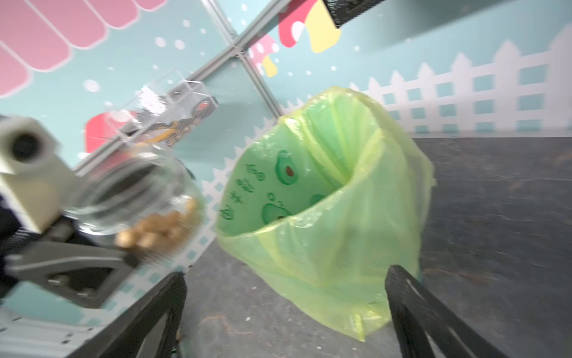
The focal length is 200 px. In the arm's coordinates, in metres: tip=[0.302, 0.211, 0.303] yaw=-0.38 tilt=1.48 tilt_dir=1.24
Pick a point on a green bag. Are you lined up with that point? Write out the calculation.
Green bag: at (324, 205)
Spot straight below the gripper: below the image
Error right in the image: about 0.022 m
Error up in the image: about 0.072 m
Image right, in the arm's axes = (cos(yaw), sin(yaw)) = (cos(-0.38), sin(-0.38)) = (0.929, -0.371)
Image up, in the arm's axes = (-sin(yaw), cos(yaw)) = (0.371, 0.929)
Move = error right * image right + error up * image up = 0.022 * (0.929, -0.371) + 0.072 * (0.371, 0.929) = (0.047, 0.059) m
Target = tip + move = (0.302, 0.211) + (0.047, 0.059) = (0.349, 0.270) m
Distance to move = sqrt(0.047^2 + 0.059^2) = 0.075 m
Lined up (within 0.02 m)? 0.075 >= 0.02, so no
